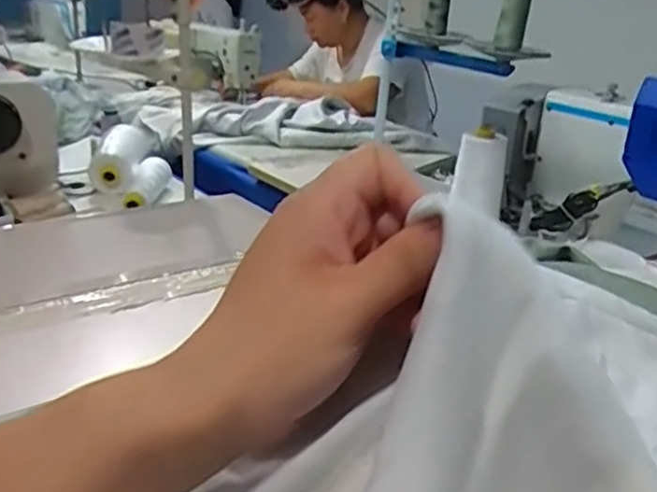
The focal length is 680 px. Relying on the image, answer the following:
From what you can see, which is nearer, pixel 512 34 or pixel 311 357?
pixel 311 357

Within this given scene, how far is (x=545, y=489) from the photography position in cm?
21.6

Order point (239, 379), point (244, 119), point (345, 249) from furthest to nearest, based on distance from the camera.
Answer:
point (244, 119), point (345, 249), point (239, 379)

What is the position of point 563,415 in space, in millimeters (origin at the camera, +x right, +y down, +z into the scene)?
(75, 54, 218)

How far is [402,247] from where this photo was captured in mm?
240

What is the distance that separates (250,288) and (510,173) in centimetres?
103.5

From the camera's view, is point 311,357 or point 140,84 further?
point 140,84

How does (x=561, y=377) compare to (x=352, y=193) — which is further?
(x=352, y=193)

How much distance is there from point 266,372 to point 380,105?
40.17 inches

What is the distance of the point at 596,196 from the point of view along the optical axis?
107.6cm

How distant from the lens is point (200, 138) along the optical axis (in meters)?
1.600

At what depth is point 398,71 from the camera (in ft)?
7.052

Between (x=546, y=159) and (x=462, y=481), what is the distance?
43.80 inches

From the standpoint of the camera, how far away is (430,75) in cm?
221.8

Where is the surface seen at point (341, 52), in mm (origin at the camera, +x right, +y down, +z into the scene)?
(48, -704, 2485)

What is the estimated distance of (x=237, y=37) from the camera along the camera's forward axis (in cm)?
216.4

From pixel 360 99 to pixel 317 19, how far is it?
0.302m

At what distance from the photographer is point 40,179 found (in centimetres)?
107.7

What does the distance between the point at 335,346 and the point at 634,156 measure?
0.862 meters

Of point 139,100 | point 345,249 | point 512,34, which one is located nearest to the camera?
point 345,249

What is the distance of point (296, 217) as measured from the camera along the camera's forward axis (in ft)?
0.790

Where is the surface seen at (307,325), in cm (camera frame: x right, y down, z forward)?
(-0.7, 2.6, 22.0)

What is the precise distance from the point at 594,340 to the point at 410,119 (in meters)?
1.819
